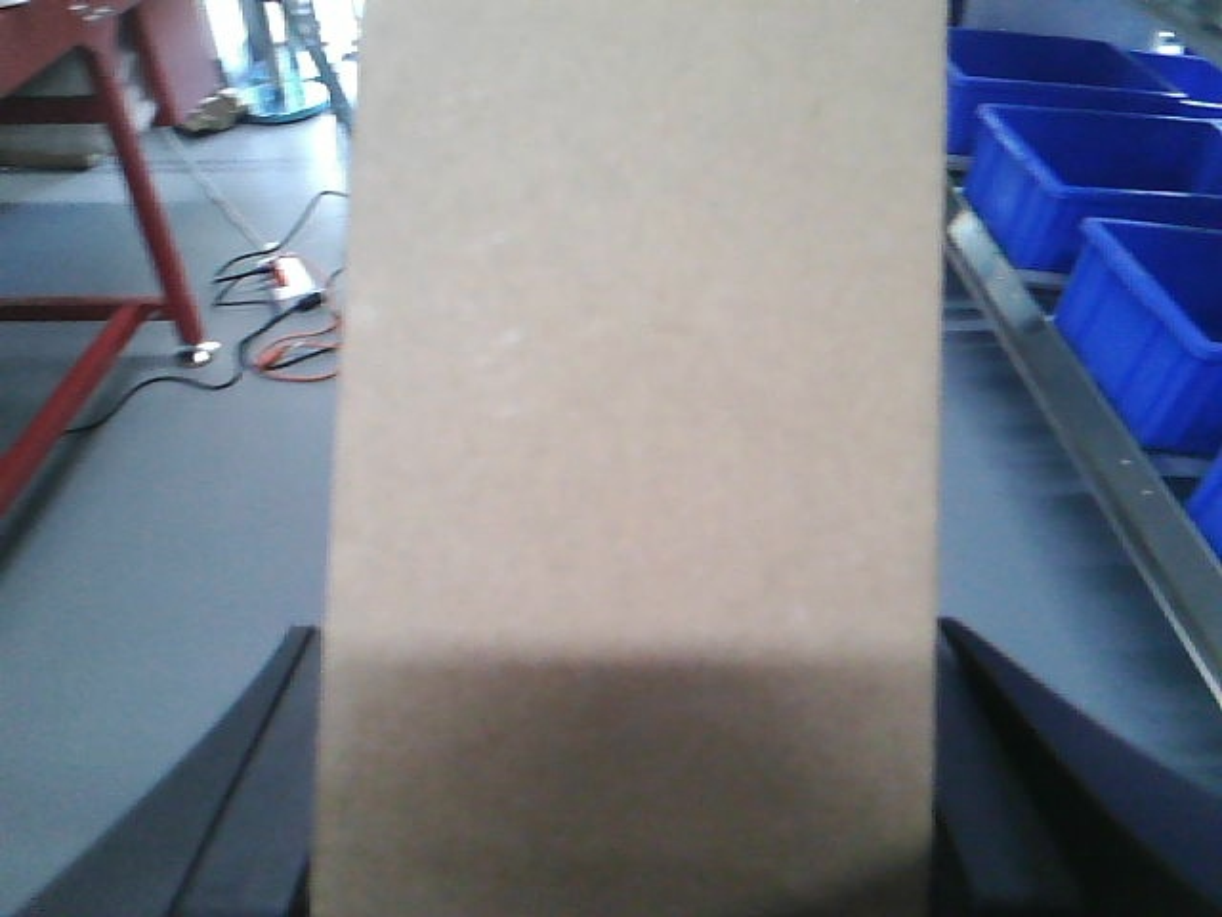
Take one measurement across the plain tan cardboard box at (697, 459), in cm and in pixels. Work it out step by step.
Physical size ~ 4.9 cm
Endpoints: (336, 452), (936, 464)
Size in the image = sqrt((936 - 336)**2 + (464 - 452)**2) = 600 px
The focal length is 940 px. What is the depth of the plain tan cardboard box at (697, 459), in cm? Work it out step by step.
Depth = focal length * physical size / size in the image = 940 * 4.9 / 600 = 7.7 cm
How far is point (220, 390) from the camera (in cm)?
202.8
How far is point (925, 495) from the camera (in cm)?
7.8
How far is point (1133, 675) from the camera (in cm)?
141.1
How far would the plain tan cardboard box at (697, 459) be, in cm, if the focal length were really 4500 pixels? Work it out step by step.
Depth = focal length * physical size / size in the image = 4500 * 4.9 / 600 = 36.8 cm
